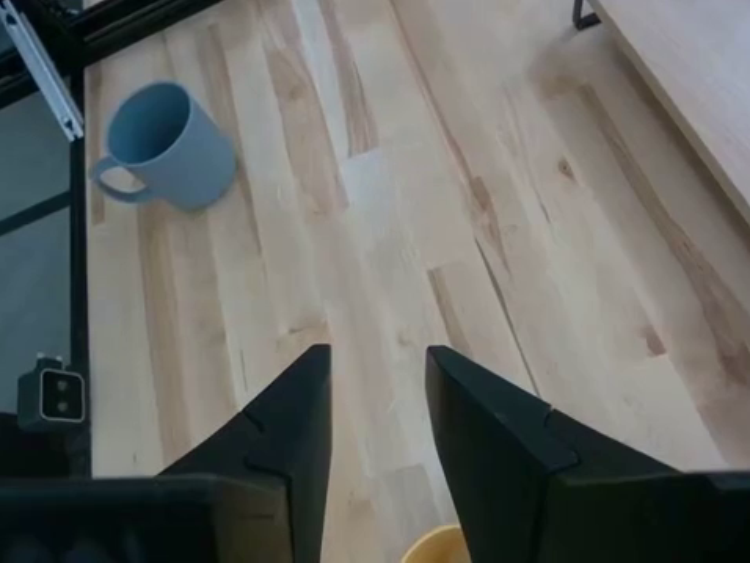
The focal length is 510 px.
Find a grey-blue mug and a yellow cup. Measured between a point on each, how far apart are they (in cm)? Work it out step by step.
Grey-blue mug: pixel (179, 181), depth ≈ 44.3 cm
Yellow cup: pixel (447, 541), depth ≈ 28.5 cm
Offset across the image ≈ 30.7 cm
Depth offset = 44.3 - 28.5 = 15.8 cm
Total distance = sqrt(offset across the image^2 + depth offset^2) = sqrt(30.7^2 + 15.8^2) = 34.5 cm
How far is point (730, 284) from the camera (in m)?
0.336
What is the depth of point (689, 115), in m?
0.337
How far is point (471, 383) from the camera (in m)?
0.087
